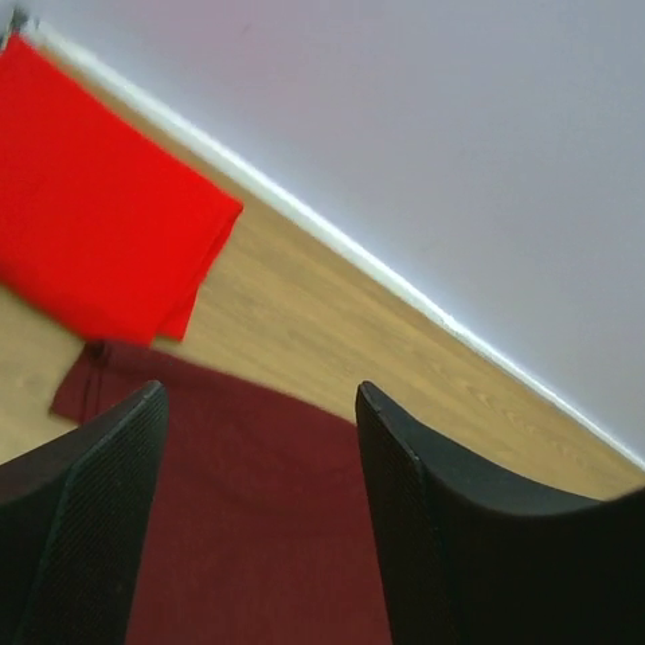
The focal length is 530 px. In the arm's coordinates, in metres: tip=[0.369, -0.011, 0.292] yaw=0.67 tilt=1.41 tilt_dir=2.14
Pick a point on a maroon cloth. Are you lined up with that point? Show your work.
Maroon cloth: pixel (260, 551)
Where the gripper would land, going straight down: (56, 526)
Gap right in the image: about 0.158 m
Gap up in the image: about -0.007 m
Image right, in the arm's axes = (cos(yaw), sin(yaw)) = (cos(0.67), sin(0.67)) = (0.784, 0.621)
Image up, in the arm's axes = (-sin(yaw), cos(yaw)) = (-0.621, 0.784)
Move = gap right * image right + gap up * image up = 0.158 * (0.784, 0.621) + (-0.007) * (-0.621, 0.784) = (0.128, 0.093) m
Target = tip + move = (0.369, -0.011) + (0.128, 0.093) = (0.497, 0.082) m
Distance to move = sqrt(0.128^2 + 0.093^2) = 0.158 m
Lined up (within 0.02 m)? 0.158 >= 0.02, so no
